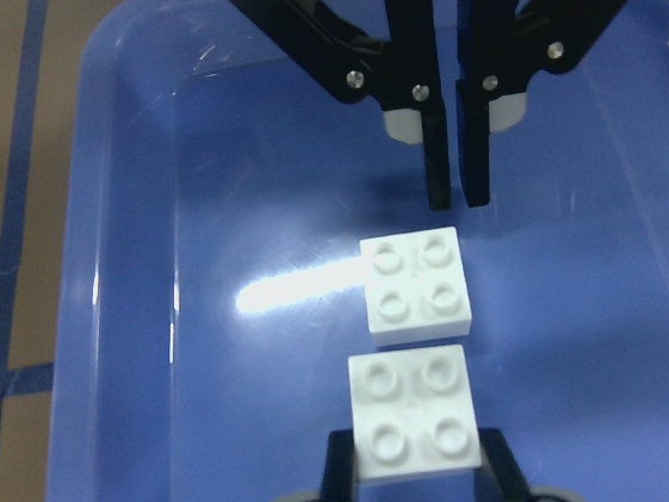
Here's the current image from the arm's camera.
Operator: Can I get the width of the white block seen at 415,428?
a: 31 mm
b: 49 mm
c: 78 mm
Robot: a
Operator: Need depth of the white block seen at 415,428 from the camera.
a: 139 mm
b: 448 mm
c: 249 mm
d: 804 mm
Robot: a
